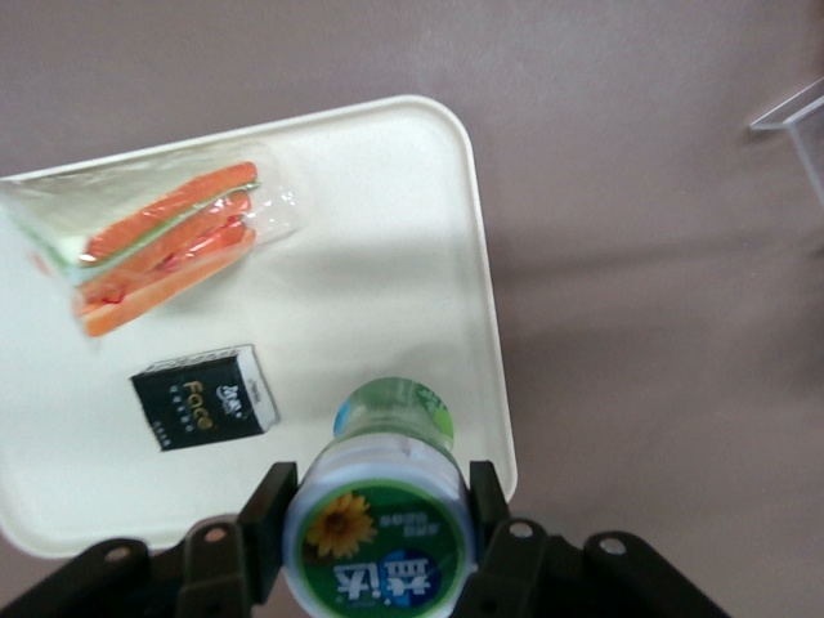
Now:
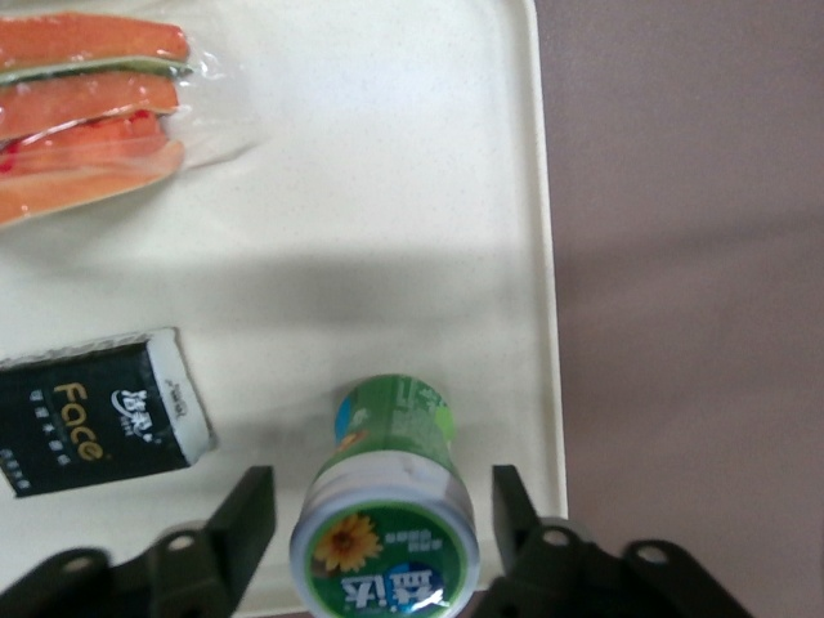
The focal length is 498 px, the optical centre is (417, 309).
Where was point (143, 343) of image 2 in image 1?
[234, 356]
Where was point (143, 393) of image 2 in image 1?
[235, 387]
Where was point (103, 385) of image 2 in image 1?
[212, 382]
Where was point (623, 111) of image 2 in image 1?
[541, 197]
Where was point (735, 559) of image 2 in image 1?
[650, 508]
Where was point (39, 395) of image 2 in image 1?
[175, 389]
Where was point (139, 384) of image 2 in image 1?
[233, 382]
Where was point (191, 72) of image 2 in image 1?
[258, 187]
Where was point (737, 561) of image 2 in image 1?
[651, 510]
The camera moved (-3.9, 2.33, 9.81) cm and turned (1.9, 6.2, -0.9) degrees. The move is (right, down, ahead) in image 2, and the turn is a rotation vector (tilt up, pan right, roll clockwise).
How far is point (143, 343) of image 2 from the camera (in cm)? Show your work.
Match in image 1: (234, 356)
Lens distortion: small
With the camera's turn undone = (234, 356) rotated by (-1.9, -6.2, 0.9) degrees = (168, 372)
Parallax in y = 372 - 343 = 29 px
Pixels from centre = 372 - 309 = 63 px
Depth = (focal length * move down - pixels from centre * move ahead) / parallax = (498 * 2.33 - 63 * 9.81) / 29 = (1160.34 - 618.03) / 29 = 542.31 / 29 = 18.7 cm
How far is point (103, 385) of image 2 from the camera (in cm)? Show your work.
Match in image 1: (212, 382)
Lens distortion: small
With the camera's turn undone = (212, 382) rotated by (-1.9, -6.2, 0.9) degrees = (143, 399)
Parallax in x = 143 - 103 = 40 px
Pixels from centre = 143 - 417 = -274 px
Depth = (focal length * move right - pixels from centre * move ahead) / parallax = (498 * (-3.9) - (-274) * 9.81) / 40 = (-1942.2 - (-2687.94)) / 40 = 745.74 / 40 = 18.6 cm
